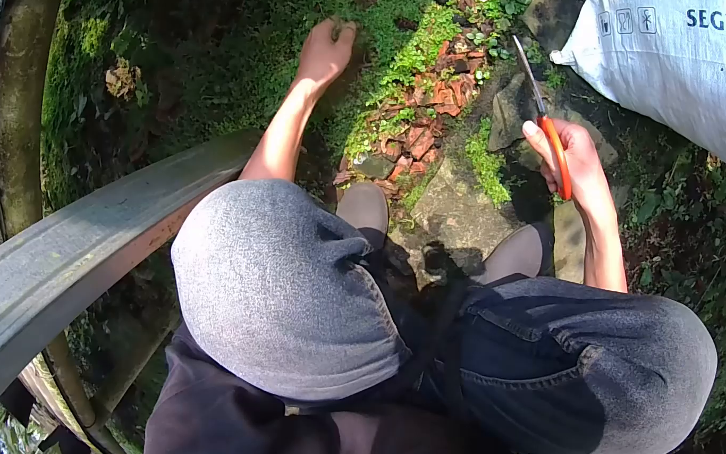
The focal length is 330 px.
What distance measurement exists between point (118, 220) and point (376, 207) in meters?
0.410

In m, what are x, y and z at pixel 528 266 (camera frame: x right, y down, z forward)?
(0.274, 0.069, 0.493)

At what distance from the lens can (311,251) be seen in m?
0.164

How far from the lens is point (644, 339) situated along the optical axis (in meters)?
0.154

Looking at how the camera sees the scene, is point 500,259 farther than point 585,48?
Yes

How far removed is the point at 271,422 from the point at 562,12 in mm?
617

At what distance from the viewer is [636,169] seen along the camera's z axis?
0.435m

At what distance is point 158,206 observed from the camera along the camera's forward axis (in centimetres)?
25.9

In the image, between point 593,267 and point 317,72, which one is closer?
point 593,267

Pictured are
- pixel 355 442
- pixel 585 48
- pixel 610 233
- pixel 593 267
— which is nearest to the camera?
pixel 355 442

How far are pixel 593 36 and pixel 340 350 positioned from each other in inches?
20.58

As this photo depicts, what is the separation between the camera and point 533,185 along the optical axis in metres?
0.488

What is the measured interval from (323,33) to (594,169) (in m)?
0.377

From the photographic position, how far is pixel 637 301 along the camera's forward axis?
194 millimetres

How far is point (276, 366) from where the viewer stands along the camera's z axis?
0.553 feet

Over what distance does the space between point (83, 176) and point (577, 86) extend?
1222 mm

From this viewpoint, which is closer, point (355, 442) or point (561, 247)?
point (355, 442)

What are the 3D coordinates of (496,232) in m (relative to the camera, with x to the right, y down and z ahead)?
(0.229, 0.011, 0.531)

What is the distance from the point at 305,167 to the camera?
55.9cm

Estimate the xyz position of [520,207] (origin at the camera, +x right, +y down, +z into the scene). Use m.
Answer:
(0.263, -0.029, 0.503)

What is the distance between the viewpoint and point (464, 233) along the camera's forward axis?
547mm

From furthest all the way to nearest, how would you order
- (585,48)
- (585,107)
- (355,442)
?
1. (585,107)
2. (585,48)
3. (355,442)

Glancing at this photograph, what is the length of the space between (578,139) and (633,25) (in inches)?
7.74
